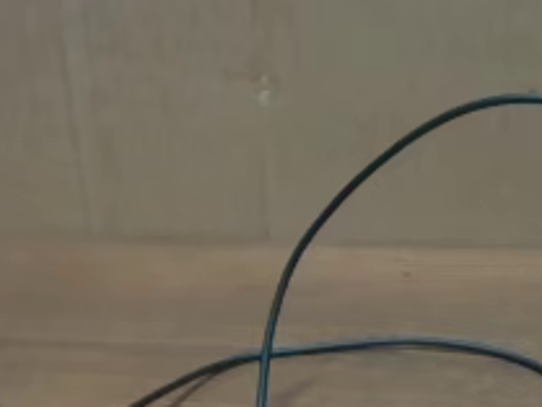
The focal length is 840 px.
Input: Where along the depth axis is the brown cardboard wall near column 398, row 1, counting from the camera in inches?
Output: 22.9 inches
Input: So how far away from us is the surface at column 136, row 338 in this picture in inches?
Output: 21.1 inches
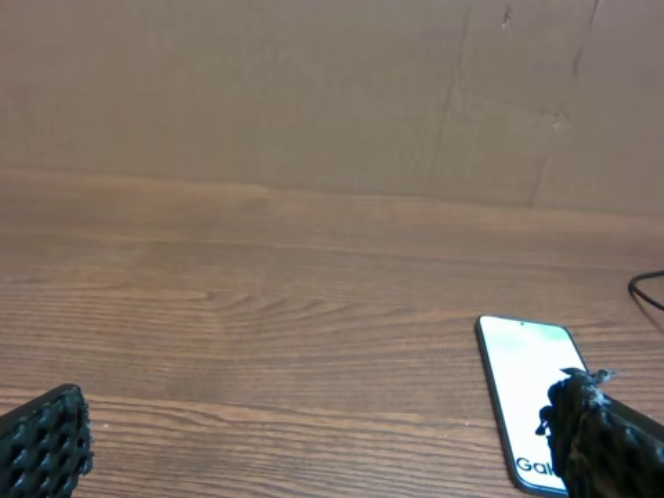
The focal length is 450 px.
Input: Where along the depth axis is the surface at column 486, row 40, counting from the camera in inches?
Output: 21.4 inches
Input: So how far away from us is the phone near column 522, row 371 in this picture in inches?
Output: 13.5 inches
